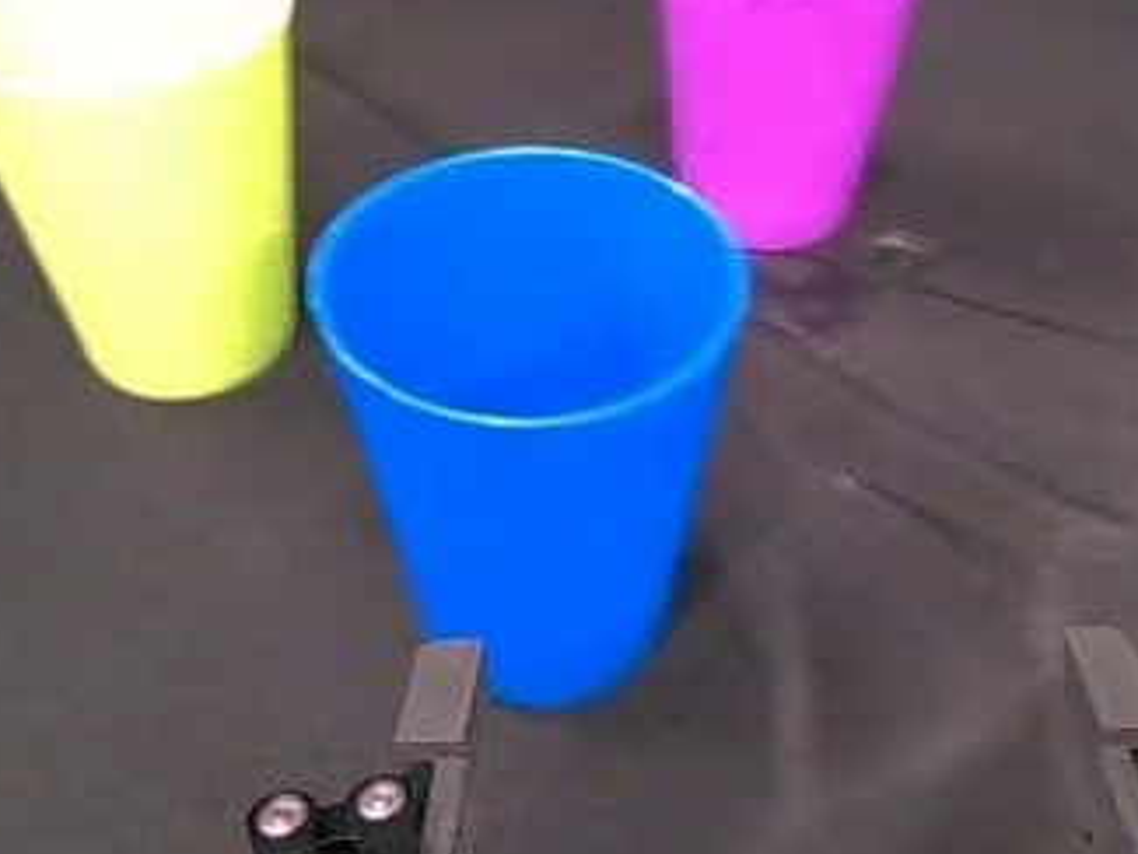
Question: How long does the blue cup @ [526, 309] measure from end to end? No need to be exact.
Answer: My estimate is 0.09 m.

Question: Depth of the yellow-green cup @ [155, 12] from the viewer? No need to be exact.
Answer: I'd say 0.28 m.

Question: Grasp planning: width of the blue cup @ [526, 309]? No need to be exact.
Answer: Roughly 0.06 m.

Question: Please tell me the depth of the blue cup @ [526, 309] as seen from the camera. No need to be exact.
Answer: Its depth is about 0.25 m.

